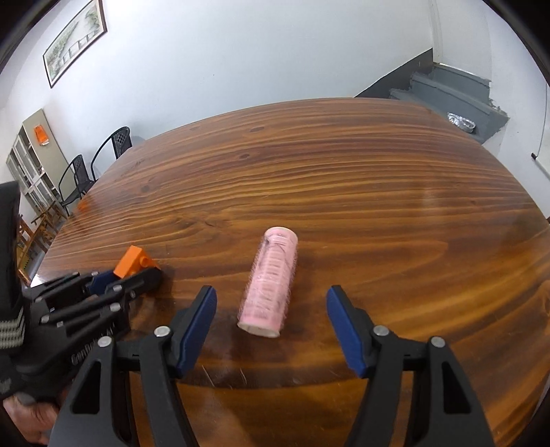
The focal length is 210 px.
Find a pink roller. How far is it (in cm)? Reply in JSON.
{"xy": [262, 314], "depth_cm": 10.8}
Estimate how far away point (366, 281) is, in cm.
13.4
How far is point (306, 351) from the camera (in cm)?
11.2
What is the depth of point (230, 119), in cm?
45.8
